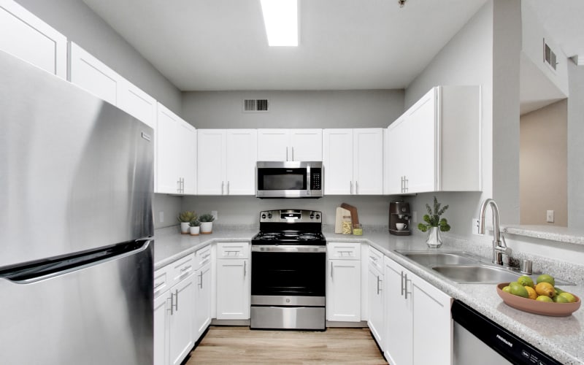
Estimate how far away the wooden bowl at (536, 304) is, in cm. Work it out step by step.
Edges: (496, 291), (580, 306)
Real span: about 31.4 cm
Span in pixels = sqrt((580 - 496)^2 + (306 - 291)^2) = 85 px
Focal length: about 270 px
Distance = focal length * real span / span in pixels = 270 * 31.4 / 85 = 99.7 cm
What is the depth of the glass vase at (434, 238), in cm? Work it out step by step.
Edges: (434, 226), (434, 248)
Real span: about 18.6 cm
Span in pixels = 248 - 226 = 22 px
Distance = focal length * real span / span in pixels = 270 * 18.6 / 22 = 228.3 cm
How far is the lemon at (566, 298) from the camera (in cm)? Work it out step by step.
Edges: (556, 298), (576, 299)
Real span: about 7.2 cm
Span in pixels = sqrt((576 - 556)^2 + (299 - 298)^2) = 20 px
Distance = focal length * real span / span in pixels = 270 * 7.2 / 20 = 97.2 cm
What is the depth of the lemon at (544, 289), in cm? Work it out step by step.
Edges: (535, 289), (555, 289)
Real span: about 7.7 cm
Span in pixels = 555 - 535 = 20 px
Distance = focal length * real span / span in pixels = 270 * 7.7 / 20 = 104.0 cm
